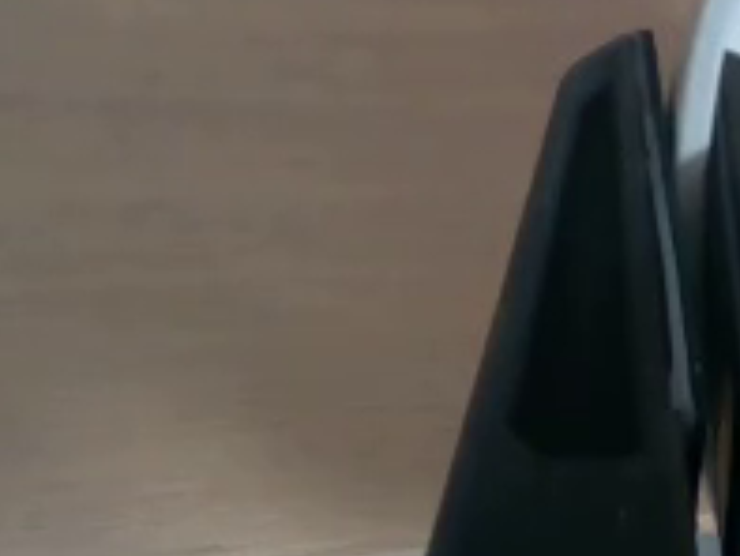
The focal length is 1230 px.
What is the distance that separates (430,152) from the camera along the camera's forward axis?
0.645 feet

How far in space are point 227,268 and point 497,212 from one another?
1.74 inches

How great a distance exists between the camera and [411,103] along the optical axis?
199 mm

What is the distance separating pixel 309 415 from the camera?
0.570 feet

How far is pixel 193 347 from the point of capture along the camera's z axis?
173 millimetres

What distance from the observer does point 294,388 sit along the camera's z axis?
174mm

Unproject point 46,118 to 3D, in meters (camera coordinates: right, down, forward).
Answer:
(-0.044, -0.023, 0.181)

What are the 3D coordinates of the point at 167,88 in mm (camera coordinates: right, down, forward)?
(-29, -29, 188)

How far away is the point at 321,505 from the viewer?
0.557 ft

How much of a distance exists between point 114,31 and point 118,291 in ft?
0.138

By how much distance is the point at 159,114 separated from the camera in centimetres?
18.6

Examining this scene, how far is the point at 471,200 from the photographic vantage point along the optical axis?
0.640 feet

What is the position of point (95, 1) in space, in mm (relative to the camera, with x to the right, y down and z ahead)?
(-41, -42, 191)

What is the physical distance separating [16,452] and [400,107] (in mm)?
77

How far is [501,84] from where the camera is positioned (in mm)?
206
